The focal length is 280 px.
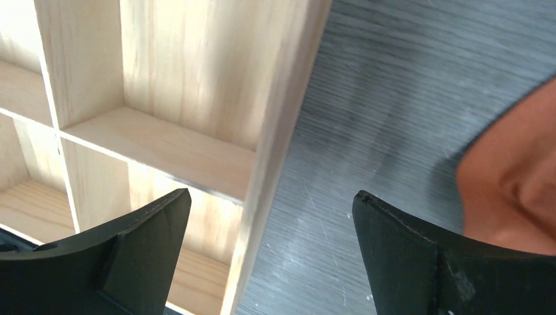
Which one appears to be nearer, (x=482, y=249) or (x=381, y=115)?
(x=482, y=249)

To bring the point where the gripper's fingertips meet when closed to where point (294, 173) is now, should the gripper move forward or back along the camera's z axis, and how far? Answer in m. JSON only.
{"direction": "forward", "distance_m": 0.023}

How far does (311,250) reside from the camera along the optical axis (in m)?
0.198

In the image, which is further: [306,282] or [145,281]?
[306,282]

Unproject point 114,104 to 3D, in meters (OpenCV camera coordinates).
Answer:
(-0.099, -0.035, 0.175)

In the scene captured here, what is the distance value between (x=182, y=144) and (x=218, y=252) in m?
0.105

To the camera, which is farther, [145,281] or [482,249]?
[145,281]

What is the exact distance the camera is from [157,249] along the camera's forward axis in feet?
0.364

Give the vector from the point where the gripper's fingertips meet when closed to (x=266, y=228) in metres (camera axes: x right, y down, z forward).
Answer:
(-0.003, 0.029, 0.051)

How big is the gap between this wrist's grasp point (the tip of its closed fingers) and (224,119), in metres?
0.053

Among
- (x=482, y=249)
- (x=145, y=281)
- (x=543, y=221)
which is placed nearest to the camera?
(x=482, y=249)

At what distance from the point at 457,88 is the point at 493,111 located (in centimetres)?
1.9

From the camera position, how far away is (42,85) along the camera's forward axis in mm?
183

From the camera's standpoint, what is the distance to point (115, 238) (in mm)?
83

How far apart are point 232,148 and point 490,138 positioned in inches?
5.12

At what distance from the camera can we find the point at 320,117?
0.498 ft

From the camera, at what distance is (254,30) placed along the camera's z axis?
138 mm

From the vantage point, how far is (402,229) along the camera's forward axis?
93mm

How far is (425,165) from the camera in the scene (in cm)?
14.7

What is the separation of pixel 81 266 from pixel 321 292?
18.3 cm

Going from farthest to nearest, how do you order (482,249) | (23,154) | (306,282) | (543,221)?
1. (23,154)
2. (306,282)
3. (543,221)
4. (482,249)

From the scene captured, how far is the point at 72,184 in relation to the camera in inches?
6.57

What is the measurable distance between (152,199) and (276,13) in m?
0.160

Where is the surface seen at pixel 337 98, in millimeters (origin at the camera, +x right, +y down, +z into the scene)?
(32, -32, 144)

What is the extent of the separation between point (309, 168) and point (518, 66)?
10.5 cm

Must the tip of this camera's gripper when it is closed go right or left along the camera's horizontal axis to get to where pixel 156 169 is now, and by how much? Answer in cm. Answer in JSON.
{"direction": "left", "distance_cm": 5.5}

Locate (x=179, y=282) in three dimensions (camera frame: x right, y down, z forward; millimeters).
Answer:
(-70, 90, 209)
